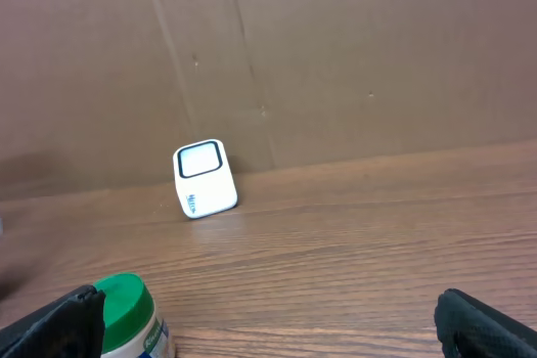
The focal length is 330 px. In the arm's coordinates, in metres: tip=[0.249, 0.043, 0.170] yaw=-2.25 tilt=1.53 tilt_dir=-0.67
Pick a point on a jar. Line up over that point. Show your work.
Jar: at (129, 322)
Where the gripper would land: below the picture
Offset right in the picture ≈ -0.137 m
Offset up in the picture ≈ 0.105 m
Picture right, in the arm's axes = (cos(yaw), sin(yaw)) = (cos(-2.25), sin(-2.25)) = (-0.628, -0.778)
Picture up, in the arm's axes = (-sin(yaw), cos(yaw)) = (0.778, -0.628)
Move = offset right · picture right + offset up · picture up = -0.137 · (-0.628, -0.778) + 0.105 · (0.778, -0.628) = (0.168, 0.041) m
Goal = tip + move = (0.249, 0.043) + (0.168, 0.041) = (0.417, 0.084) m
Length of the move = √(0.168² + 0.041²) = 0.173 m
Lined up before moving (within 0.02 m)? 0.173 ≥ 0.02, so no
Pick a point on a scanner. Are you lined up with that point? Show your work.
Scanner: at (205, 179)
Where the gripper would land: below the picture
Offset right in the picture ≈ -0.148 m
Offset up in the picture ≈ 0.398 m
Picture right, in the arm's axes = (cos(yaw), sin(yaw)) = (cos(-2.25), sin(-2.25)) = (-0.628, -0.778)
Picture up, in the arm's axes = (-sin(yaw), cos(yaw)) = (0.778, -0.628)
Move = offset right · picture right + offset up · picture up = -0.148 · (-0.628, -0.778) + 0.398 · (0.778, -0.628) = (0.403, -0.135) m
Goal = tip + move = (0.249, 0.043) + (0.403, -0.135) = (0.652, -0.092) m
Length of the move = √(0.403² + (-0.135)²) = 0.425 m
Lined up (within 0.02 m)? 0.425 ≥ 0.02, so no
